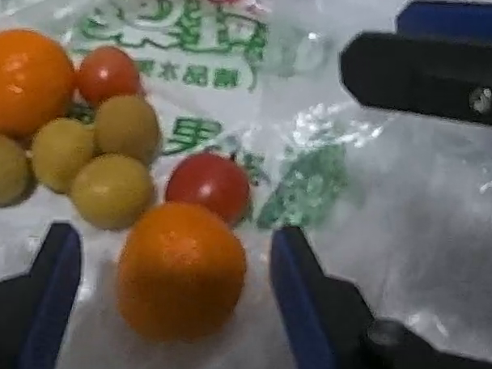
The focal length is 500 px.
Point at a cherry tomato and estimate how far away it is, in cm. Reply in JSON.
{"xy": [208, 180], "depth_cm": 15.7}
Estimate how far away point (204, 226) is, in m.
0.132
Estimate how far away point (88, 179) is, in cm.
16.1
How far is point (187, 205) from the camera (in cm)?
14.0
